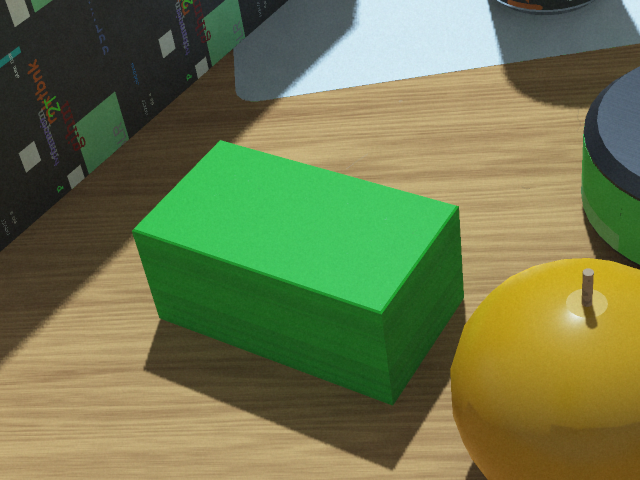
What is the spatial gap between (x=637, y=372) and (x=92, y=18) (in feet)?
0.789

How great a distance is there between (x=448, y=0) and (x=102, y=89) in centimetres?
16.0

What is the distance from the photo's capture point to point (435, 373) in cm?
34.0

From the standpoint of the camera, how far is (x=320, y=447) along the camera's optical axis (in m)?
0.325

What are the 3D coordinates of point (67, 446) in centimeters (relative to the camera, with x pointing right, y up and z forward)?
(-7.4, -6.1, 33.6)

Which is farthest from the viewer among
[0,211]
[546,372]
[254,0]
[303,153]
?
[254,0]

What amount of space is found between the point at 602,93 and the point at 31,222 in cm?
20.5

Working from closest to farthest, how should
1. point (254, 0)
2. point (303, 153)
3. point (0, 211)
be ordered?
point (0, 211)
point (303, 153)
point (254, 0)

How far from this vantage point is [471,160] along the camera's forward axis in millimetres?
411

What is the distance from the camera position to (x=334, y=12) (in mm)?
497

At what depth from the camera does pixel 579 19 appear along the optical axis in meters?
0.469

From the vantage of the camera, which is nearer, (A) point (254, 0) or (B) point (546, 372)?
(B) point (546, 372)

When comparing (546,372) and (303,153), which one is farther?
(303,153)

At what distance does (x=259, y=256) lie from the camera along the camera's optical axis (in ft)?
1.077

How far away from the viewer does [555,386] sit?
260 millimetres

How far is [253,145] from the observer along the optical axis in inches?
17.08

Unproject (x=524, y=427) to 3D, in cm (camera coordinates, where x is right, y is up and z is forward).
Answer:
(4.7, -4.3, 26.3)

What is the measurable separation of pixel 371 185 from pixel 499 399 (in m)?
0.099

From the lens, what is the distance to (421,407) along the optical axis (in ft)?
1.085

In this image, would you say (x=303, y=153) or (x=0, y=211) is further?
(x=303, y=153)

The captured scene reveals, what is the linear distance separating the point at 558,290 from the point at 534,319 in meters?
0.010

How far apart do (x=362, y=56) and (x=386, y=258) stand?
168mm

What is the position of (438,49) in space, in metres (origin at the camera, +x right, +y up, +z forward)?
(0.048, 0.078, 0.466)
